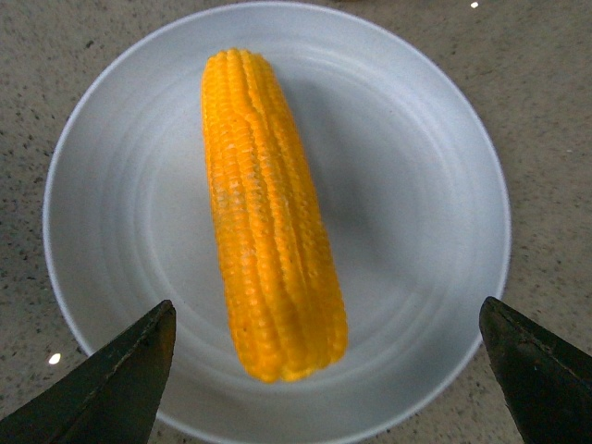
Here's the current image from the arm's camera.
To reach the plate at x=408, y=176, the corn would have to move horizontally in the image, toward the right.
Looking at the image, the plate at x=408, y=176 is positioned relative to the corn in this vertical direction: up.
